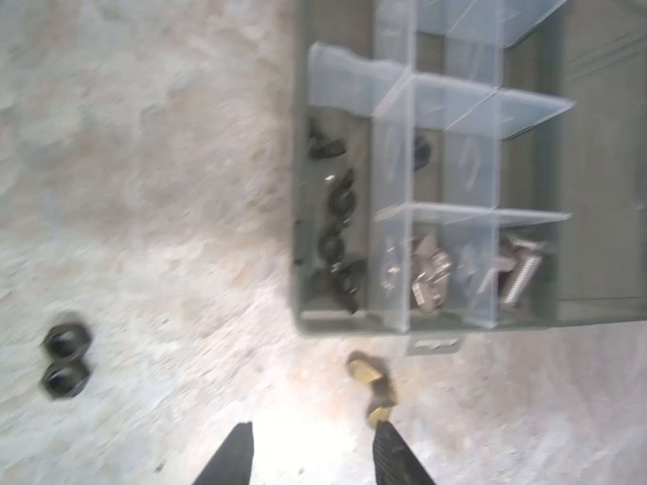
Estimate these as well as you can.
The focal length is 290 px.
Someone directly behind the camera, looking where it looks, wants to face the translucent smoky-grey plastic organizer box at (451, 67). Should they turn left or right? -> Right.
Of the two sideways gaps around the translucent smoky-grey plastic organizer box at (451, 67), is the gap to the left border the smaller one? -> No.
